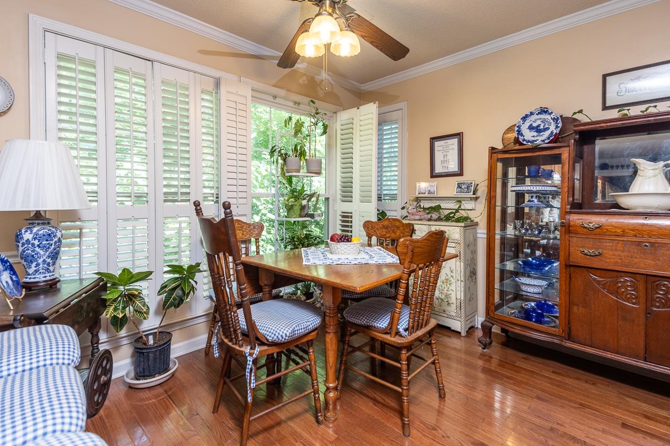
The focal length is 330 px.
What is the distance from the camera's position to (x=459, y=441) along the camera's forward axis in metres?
1.61

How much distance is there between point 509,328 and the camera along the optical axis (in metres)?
2.53

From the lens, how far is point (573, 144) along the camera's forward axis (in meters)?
2.25

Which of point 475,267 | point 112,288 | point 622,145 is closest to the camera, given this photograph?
point 112,288

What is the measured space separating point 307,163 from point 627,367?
296 centimetres

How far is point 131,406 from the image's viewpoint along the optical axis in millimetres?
1898

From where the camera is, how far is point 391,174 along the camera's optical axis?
374cm

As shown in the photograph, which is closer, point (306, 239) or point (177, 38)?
point (177, 38)

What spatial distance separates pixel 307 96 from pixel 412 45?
3.70 ft

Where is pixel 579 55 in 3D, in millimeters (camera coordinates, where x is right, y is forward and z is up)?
(1885, 2521, 1293)

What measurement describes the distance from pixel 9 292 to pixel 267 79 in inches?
96.9

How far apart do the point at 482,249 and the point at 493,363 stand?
1057 mm

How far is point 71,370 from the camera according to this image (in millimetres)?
1091

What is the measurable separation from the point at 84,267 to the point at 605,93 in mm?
3830

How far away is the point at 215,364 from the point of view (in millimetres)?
2408

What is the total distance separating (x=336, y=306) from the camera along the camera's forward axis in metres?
1.71

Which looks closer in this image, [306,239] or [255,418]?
[255,418]

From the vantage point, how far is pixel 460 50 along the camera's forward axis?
10.1 feet

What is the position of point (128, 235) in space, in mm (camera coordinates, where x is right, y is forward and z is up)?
(-1445, 2285, -84)

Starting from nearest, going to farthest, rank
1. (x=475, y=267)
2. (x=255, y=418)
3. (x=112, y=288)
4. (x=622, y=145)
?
(x=255, y=418)
(x=112, y=288)
(x=622, y=145)
(x=475, y=267)

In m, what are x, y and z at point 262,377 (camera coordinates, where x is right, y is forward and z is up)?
(-0.49, 2.22, -1.05)

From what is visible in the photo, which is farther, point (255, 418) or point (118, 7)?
point (118, 7)

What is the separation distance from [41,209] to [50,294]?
423 millimetres
